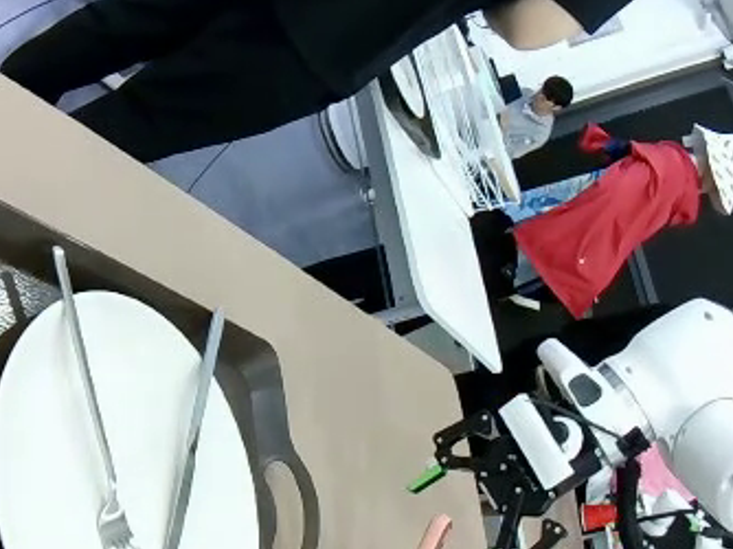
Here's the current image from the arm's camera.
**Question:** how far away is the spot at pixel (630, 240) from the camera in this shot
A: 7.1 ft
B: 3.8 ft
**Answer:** A

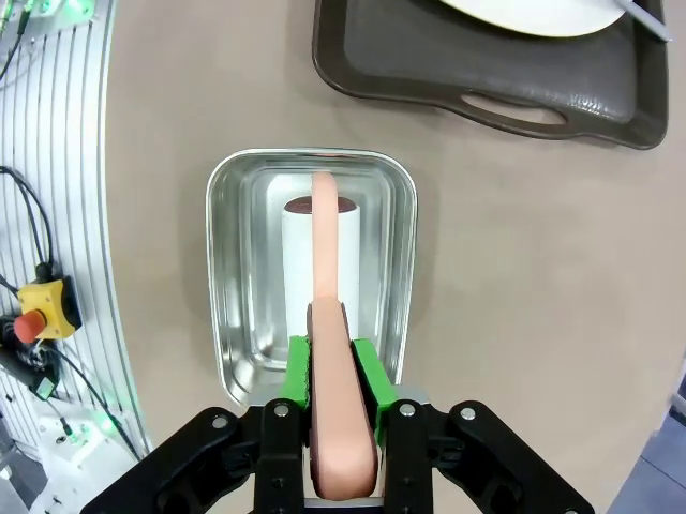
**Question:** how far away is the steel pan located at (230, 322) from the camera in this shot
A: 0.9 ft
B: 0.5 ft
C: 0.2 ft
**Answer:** A

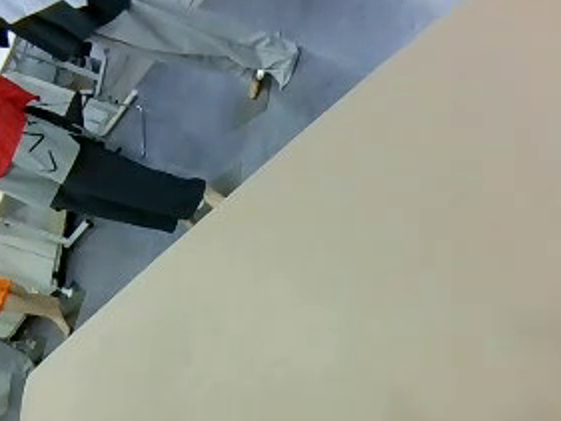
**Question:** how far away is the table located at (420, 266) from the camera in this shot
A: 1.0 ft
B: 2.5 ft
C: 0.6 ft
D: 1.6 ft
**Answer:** D

